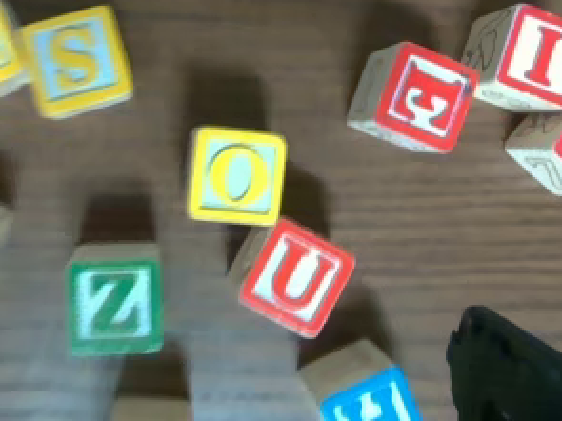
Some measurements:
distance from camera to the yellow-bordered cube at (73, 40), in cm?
Roughly 20 cm.

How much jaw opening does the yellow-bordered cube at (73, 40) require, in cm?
Roughly 3 cm.

